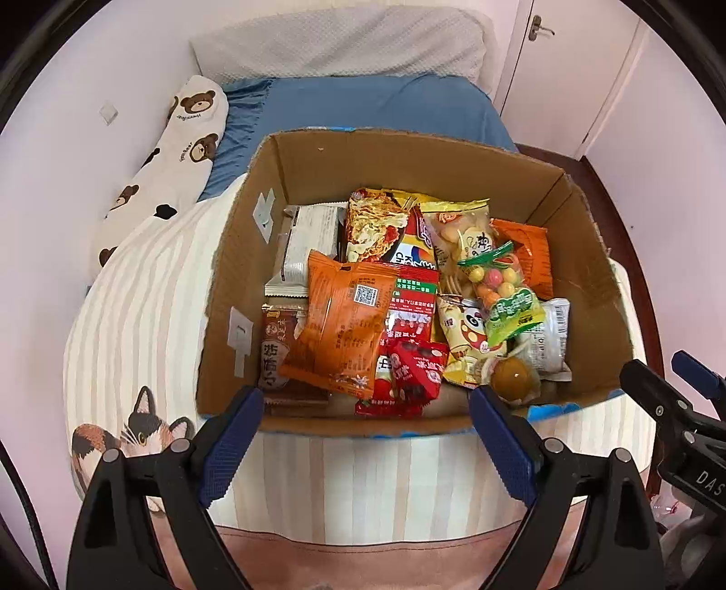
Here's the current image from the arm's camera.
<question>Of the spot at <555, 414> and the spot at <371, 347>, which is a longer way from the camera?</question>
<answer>the spot at <371, 347></answer>
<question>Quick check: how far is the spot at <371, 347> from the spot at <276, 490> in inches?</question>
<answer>approx. 6.6 in</answer>
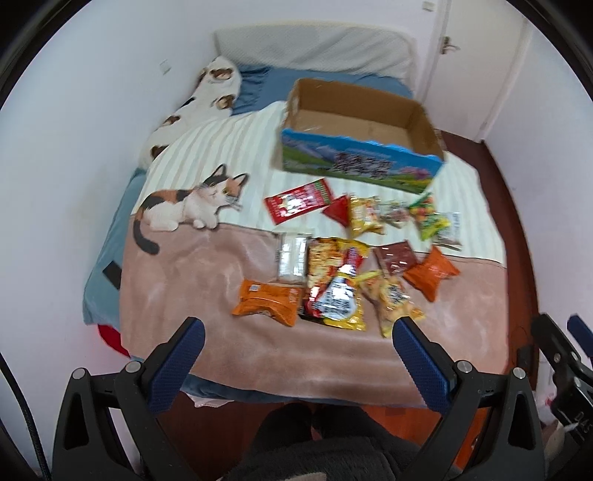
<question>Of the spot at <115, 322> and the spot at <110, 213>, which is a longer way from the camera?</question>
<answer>the spot at <110, 213></answer>
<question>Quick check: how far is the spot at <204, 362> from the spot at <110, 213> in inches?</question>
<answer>approx. 33.1 in</answer>
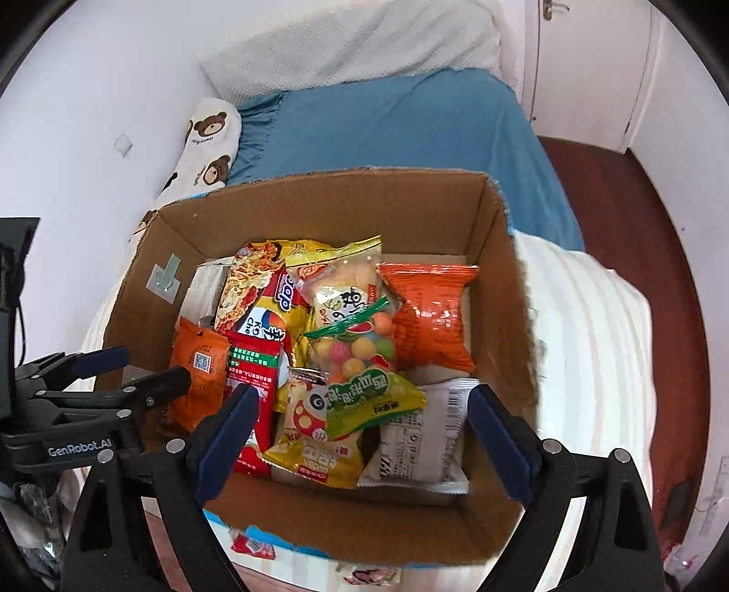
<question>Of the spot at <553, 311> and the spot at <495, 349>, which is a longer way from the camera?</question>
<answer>the spot at <553, 311></answer>
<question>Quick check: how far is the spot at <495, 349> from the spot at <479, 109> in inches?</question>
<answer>approx. 39.9 in</answer>
